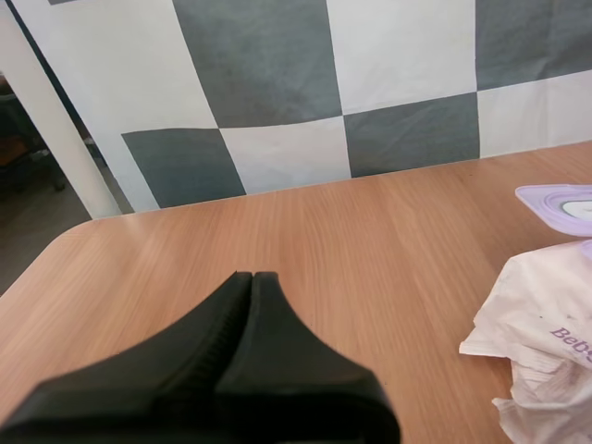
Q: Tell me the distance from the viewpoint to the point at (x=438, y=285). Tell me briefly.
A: It's roughly 282 mm from the lens.
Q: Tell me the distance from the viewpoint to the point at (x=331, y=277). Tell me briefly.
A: It's roughly 313 mm from the lens.
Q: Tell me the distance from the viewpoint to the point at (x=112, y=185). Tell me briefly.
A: It's roughly 500 mm from the lens.
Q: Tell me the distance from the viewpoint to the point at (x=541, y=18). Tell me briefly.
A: It's roughly 382 mm from the lens.
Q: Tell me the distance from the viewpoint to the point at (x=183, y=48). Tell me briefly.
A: It's roughly 394 mm from the lens.
